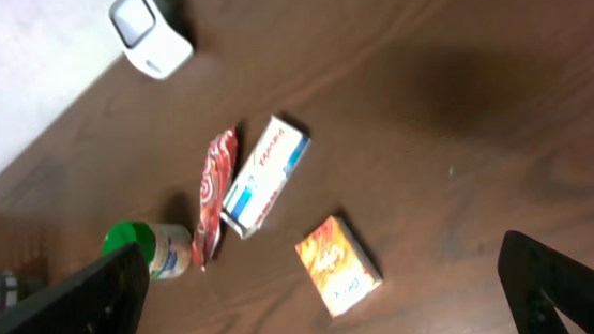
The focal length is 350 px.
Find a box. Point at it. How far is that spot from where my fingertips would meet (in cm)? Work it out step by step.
Where the fingertips would meet: at (316, 268), depth: about 9.5 cm
Box: at (271, 163), depth: about 37.8 cm
Ahead = object depth - fingertip depth = 37.8 - 9.5 = 28.3 cm
Right of the fingertips: about -4.9 cm
Down from the fingertips: about -1.1 cm
Distance = sqrt(ahead^2 + right^2 + down^2) = sqrt(28.3^2 + (-4.9)^2 + (-1.1)^2) = 28.7 cm
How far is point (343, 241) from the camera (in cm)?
31.3
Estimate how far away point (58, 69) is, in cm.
63.2
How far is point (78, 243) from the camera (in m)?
0.56
